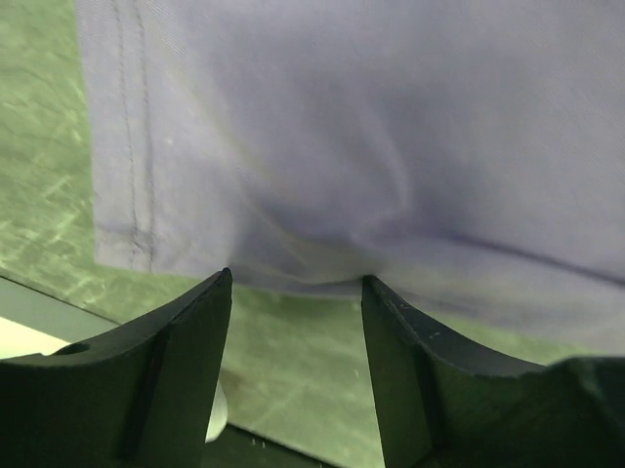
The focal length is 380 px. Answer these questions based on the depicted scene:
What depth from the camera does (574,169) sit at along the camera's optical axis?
12.2 cm

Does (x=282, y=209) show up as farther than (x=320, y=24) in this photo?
Yes

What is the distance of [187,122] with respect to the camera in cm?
12.4

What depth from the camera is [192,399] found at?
103mm

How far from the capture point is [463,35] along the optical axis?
4.10 inches

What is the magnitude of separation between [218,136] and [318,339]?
0.329 feet

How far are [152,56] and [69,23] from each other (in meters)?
0.025

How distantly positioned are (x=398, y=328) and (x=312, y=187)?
6.1cm

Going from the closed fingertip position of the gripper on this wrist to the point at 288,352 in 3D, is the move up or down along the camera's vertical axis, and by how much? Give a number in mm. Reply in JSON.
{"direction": "down", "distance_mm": 37}

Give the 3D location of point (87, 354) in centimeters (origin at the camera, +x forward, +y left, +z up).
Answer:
(7.0, 4.1, -2.2)

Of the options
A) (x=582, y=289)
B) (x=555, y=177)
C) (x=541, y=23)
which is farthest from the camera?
(x=582, y=289)

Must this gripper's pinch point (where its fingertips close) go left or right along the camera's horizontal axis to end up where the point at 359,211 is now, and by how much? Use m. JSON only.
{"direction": "right", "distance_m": 0.023}

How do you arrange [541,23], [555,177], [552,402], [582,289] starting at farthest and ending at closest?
[582,289] > [555,177] > [541,23] > [552,402]

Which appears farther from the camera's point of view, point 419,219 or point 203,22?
point 419,219

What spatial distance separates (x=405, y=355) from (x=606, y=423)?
51 mm

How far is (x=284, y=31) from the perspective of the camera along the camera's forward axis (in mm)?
107

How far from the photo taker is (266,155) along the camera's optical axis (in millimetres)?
128

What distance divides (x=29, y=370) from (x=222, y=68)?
9.7 centimetres

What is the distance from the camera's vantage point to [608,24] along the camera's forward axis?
0.329 ft

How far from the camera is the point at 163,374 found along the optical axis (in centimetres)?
8.3

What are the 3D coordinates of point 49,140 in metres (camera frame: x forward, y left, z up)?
(0.132, 0.091, 0.033)

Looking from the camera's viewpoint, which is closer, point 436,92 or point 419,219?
point 436,92

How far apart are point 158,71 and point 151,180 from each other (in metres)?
0.038

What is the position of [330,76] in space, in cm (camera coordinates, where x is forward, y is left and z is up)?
(11.3, -0.6, 4.8)

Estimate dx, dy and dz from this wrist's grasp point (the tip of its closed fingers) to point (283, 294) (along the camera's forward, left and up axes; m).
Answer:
(0.013, 0.006, -0.007)

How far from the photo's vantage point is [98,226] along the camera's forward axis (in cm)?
15.0

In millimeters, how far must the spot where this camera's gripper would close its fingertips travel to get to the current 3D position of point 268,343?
46
